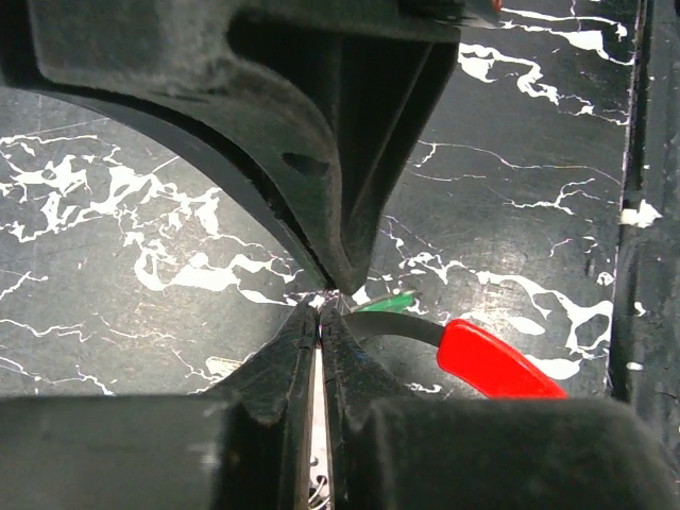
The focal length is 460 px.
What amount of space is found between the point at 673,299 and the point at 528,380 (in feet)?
0.393

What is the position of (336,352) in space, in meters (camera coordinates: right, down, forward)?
(-0.001, 0.021, 0.099)

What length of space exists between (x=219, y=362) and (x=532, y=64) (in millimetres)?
221

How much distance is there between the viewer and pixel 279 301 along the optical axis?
208mm

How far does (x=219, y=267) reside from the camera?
215 mm

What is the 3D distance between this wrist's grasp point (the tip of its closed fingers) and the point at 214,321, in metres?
0.077

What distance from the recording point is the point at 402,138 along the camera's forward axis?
0.416 ft

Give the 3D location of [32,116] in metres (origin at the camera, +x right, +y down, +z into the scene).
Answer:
(-0.172, -0.078, 0.249)

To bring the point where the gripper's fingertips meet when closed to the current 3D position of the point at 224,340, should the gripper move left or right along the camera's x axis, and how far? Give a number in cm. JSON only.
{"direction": "left", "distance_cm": 4.4}

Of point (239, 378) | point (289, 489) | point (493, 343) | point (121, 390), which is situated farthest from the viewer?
point (121, 390)

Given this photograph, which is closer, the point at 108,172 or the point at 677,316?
the point at 677,316

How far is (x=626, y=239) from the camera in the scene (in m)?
0.217

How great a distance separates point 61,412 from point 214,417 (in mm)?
11

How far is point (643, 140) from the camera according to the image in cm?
23.1

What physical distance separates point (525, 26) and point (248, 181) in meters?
0.231

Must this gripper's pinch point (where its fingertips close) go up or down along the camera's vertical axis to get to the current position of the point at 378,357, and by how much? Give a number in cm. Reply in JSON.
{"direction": "down", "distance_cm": 2.5}

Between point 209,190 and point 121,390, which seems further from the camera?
point 209,190

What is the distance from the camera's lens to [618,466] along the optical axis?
0.100 feet

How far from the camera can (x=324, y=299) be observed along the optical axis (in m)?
0.208

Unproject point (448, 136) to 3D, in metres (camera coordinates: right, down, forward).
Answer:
(0.055, -0.060, 0.234)

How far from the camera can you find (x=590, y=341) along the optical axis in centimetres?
19.7

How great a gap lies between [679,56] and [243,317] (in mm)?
264

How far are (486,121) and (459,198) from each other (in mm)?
46

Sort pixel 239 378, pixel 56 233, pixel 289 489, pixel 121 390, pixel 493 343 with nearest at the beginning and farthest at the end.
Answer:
pixel 289 489
pixel 239 378
pixel 493 343
pixel 121 390
pixel 56 233

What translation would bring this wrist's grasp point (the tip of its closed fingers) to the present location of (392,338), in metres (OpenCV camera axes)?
(0.030, 0.017, 0.051)

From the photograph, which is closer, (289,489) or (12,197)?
(289,489)

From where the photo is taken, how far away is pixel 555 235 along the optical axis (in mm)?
214
